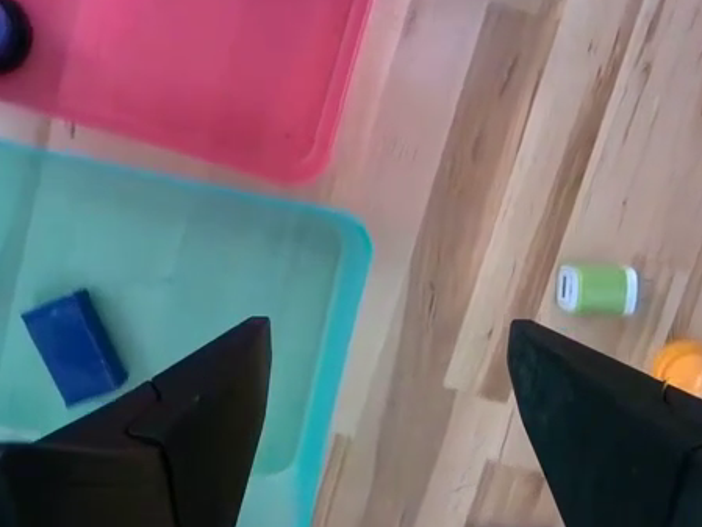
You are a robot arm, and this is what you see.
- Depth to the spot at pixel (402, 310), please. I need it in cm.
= 31.7
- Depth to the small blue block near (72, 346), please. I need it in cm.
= 28.7
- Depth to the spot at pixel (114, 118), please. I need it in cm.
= 29.1
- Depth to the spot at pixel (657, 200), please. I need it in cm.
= 31.8
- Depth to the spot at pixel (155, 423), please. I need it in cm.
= 6.3
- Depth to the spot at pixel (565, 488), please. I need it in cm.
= 8.5
